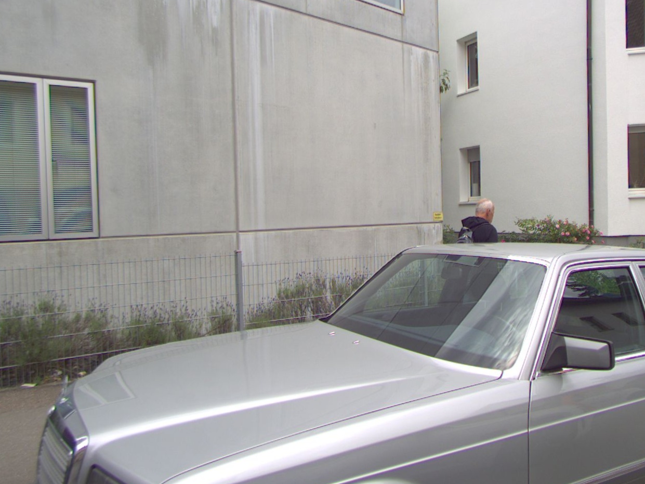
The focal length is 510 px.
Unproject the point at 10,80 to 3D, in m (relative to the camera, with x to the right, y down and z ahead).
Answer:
(-3.26, -1.63, 5.48)

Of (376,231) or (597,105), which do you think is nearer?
(376,231)

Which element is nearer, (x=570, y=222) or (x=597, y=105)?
(x=597, y=105)

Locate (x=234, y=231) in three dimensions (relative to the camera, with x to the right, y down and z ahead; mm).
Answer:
(-1119, -136, 6587)

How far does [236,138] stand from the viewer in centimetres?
655

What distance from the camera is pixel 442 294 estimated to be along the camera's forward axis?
366 centimetres

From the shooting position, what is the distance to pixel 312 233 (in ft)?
24.0

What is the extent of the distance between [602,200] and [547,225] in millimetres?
1431

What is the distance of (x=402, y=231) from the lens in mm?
8486

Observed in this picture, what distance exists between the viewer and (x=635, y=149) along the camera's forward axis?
1480cm

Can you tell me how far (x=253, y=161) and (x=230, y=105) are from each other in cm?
74

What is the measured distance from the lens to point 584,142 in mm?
11368

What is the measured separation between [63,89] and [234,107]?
1.90 meters

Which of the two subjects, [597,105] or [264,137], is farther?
[597,105]

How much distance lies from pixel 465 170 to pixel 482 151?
4.00 ft

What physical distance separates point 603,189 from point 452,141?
515cm

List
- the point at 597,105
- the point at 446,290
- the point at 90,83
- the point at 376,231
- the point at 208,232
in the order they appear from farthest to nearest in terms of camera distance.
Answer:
1. the point at 597,105
2. the point at 376,231
3. the point at 208,232
4. the point at 90,83
5. the point at 446,290

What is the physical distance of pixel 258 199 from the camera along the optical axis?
6.77m

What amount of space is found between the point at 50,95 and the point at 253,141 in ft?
7.59

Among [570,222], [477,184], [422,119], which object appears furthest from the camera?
[477,184]

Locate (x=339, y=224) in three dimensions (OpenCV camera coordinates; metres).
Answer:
(0.27, -0.26, 7.70)

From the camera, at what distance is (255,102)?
668 centimetres

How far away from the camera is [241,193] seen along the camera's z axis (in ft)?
21.7
